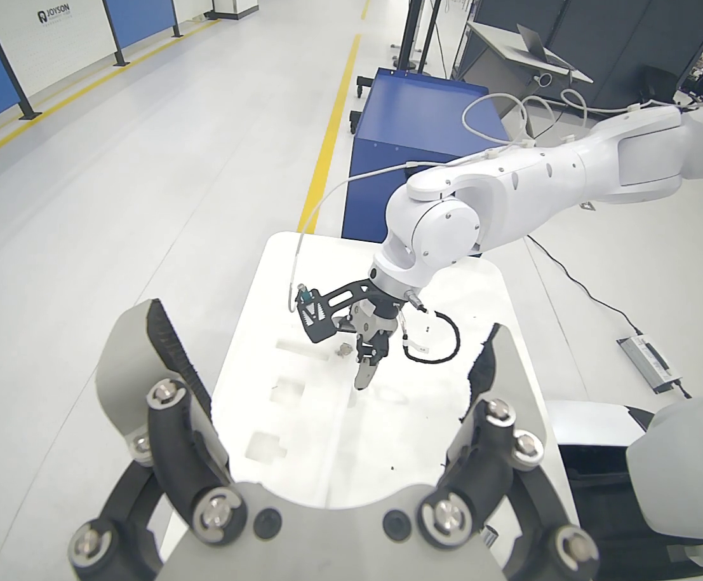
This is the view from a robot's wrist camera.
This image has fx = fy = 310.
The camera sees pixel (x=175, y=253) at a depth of 1.5 m.
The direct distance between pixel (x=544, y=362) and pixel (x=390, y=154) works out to 1.2 m.
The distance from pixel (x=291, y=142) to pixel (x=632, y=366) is 2.5 m.
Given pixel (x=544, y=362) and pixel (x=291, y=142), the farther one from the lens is pixel (x=291, y=142).
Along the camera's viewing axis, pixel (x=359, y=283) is 0.4 m out.
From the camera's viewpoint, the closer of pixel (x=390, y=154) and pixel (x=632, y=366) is pixel (x=390, y=154).
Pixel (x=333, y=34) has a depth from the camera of 4.8 m.
